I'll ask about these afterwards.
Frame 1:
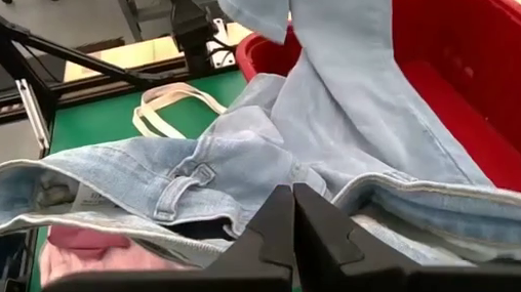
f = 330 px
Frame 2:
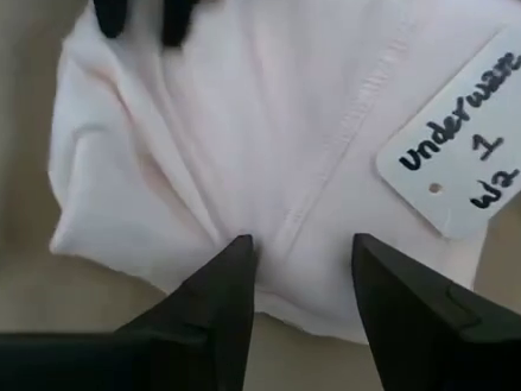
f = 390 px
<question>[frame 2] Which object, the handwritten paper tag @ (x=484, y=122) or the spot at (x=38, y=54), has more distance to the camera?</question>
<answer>spot at (x=38, y=54)</answer>
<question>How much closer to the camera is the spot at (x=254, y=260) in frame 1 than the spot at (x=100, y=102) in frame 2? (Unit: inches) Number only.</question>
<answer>1.5</answer>
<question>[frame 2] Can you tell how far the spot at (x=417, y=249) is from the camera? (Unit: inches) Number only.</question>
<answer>4.3</answer>
